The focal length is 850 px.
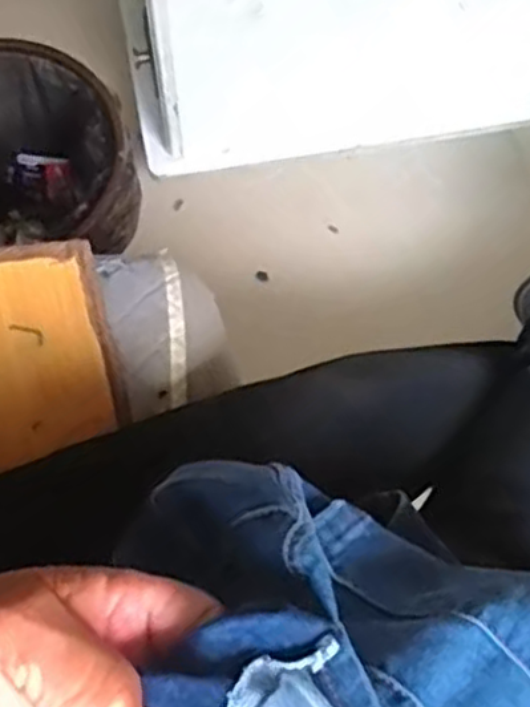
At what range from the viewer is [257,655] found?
0.948 feet

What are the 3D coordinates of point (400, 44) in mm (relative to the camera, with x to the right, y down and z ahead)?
(134, -306, 831)

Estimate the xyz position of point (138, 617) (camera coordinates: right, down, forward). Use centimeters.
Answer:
(-4.4, 9.1, 30.0)

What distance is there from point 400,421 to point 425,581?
204mm

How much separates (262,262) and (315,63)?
0.854 ft

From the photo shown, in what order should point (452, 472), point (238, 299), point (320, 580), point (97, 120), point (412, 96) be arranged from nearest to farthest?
point (320, 580)
point (452, 472)
point (97, 120)
point (412, 96)
point (238, 299)

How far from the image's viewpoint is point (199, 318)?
602mm

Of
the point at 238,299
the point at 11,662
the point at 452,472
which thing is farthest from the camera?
the point at 238,299

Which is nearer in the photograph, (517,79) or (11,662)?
(11,662)

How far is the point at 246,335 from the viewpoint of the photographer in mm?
1023

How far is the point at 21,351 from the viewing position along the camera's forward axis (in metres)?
0.554

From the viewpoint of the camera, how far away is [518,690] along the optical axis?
0.341 m

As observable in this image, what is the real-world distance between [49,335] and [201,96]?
39.7 centimetres

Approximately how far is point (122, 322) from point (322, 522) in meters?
0.239

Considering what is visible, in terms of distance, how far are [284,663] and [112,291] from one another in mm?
341

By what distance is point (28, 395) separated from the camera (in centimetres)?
55.9

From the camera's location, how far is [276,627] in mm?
289

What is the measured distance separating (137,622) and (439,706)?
114mm

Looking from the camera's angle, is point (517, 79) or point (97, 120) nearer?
point (97, 120)

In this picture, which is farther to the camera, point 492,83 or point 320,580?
point 492,83

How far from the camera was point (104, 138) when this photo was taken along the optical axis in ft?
2.498

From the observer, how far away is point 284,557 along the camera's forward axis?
0.316 m

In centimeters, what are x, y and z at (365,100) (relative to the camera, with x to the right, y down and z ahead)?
(10.9, -27.4, 91.0)
